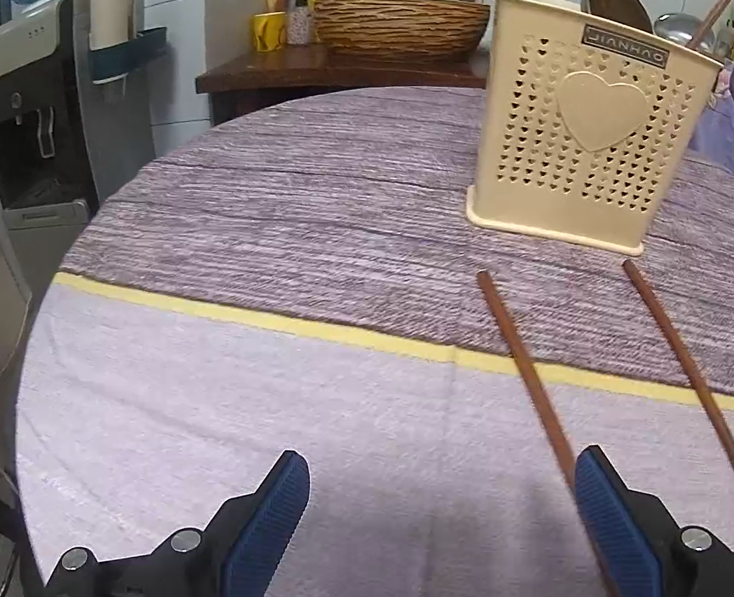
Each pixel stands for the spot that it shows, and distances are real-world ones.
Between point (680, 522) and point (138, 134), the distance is 1.084 m.
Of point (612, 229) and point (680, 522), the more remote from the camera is point (612, 229).
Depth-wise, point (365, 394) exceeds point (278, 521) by 0.091 m.
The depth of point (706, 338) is 0.201 m.
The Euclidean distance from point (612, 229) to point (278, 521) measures 0.272 m.
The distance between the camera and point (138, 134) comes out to 0.839 m.
